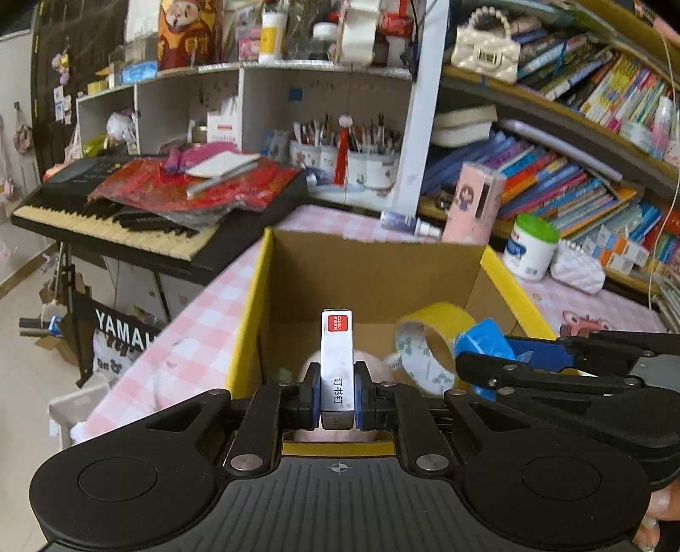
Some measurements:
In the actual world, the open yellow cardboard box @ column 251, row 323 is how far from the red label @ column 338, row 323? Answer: Roughly 8.1 cm in a straight line.
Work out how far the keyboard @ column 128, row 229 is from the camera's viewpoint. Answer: Its depth is about 48.0 cm.
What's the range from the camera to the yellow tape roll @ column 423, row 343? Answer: The depth is 30.0 cm.
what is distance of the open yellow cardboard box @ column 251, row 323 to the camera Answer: Its depth is about 20.5 cm.
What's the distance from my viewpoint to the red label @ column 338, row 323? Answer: Looks like 14.8 cm.
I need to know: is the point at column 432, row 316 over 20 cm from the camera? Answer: Yep
